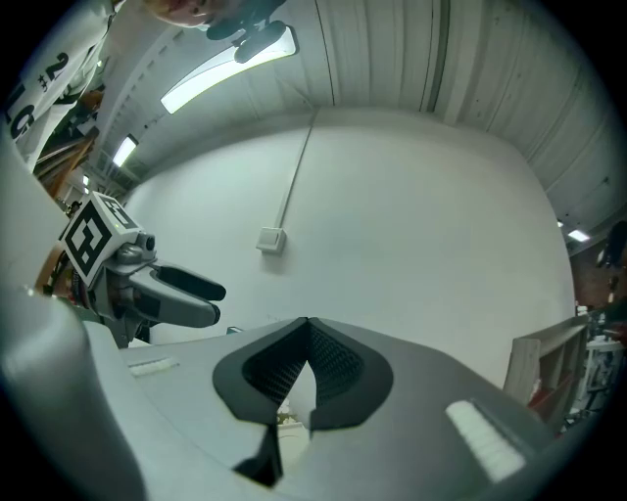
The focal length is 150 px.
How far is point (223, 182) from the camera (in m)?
0.782
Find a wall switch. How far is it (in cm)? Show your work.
Position in the image: (270, 243)
Endpoints: (258, 239), (284, 241)
Apparent span = √((284 - 258)² + (241 - 239)²) = 26 px
Physical span ≈ 9.4 cm
Depth = focal length · physical span / apparent span = 150 · 9.4 / 26 = 54.2 cm
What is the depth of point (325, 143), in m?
0.723
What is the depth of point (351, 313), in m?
0.412
